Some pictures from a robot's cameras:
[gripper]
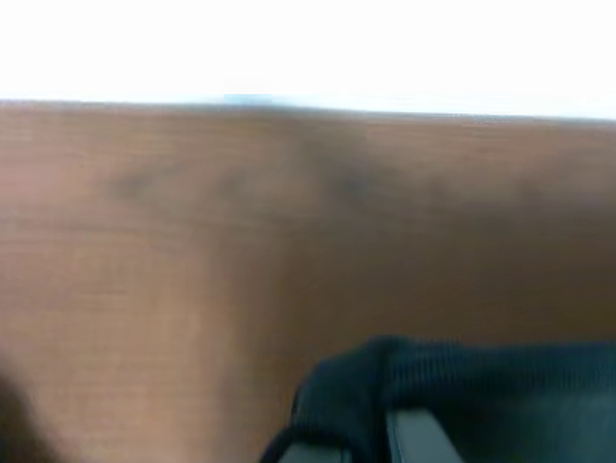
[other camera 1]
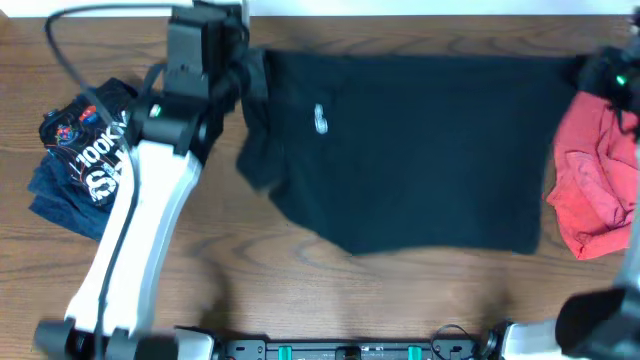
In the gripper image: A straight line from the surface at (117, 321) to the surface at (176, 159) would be 157mm long.
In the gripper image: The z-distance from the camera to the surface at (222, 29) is 420mm.
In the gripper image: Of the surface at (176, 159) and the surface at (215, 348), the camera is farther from the surface at (176, 159).
